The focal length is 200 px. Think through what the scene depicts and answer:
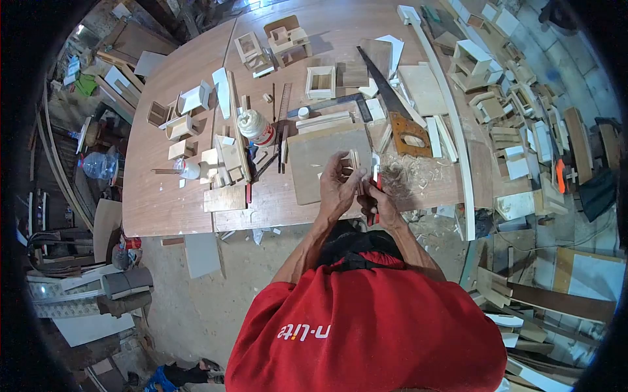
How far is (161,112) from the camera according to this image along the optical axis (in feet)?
2.21

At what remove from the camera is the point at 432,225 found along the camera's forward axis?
126.8 cm

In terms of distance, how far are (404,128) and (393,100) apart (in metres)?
0.11

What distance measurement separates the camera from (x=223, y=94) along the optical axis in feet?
2.15

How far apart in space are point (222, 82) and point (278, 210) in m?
0.61

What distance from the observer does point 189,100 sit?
610mm

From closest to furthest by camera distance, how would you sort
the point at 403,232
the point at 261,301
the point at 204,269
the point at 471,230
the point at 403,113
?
the point at 261,301 < the point at 403,232 < the point at 471,230 < the point at 403,113 < the point at 204,269

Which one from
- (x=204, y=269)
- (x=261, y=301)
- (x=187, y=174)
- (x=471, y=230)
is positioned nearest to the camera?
(x=261, y=301)

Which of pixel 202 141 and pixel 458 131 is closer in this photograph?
pixel 458 131

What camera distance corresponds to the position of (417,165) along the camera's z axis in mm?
553

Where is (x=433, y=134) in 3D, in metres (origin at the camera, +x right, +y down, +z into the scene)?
(0.339, -0.215, 0.539)

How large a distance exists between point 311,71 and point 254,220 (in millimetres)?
524

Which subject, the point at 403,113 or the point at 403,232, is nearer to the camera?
the point at 403,232

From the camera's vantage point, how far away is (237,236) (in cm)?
142.2

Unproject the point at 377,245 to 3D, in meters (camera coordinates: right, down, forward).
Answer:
(0.127, 0.102, 0.469)

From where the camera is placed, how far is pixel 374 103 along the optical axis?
0.57 meters

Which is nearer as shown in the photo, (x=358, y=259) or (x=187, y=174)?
(x=358, y=259)

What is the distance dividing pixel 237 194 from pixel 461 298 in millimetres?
651

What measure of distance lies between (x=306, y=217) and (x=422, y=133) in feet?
1.41

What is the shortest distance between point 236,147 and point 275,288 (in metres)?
0.47

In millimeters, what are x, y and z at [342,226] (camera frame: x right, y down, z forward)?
(77, 102, 874)

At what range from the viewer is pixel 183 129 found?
61.0cm

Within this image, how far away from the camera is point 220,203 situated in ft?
2.02
